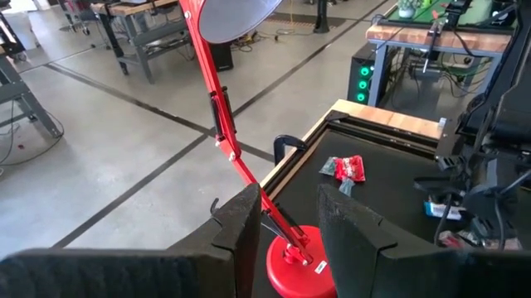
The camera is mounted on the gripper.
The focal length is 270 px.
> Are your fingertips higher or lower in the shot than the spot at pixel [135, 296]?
higher
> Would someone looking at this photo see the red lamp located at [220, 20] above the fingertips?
yes
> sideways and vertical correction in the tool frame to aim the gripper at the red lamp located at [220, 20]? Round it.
left: 6 centimeters; up: 9 centimeters
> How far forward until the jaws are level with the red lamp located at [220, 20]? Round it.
22 centimeters
